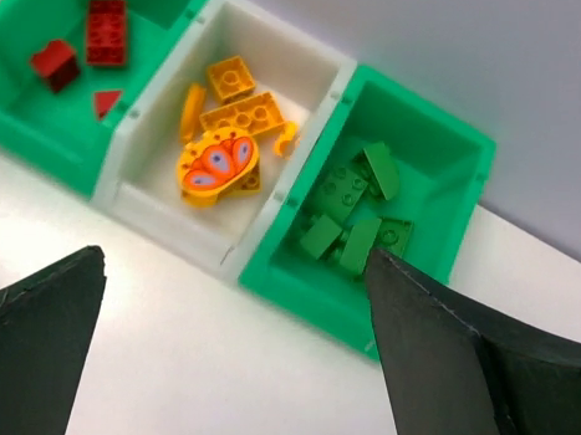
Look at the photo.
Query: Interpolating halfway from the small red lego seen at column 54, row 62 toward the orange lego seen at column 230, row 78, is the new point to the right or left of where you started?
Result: right
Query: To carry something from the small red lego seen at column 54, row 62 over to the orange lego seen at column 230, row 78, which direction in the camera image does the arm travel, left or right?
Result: right
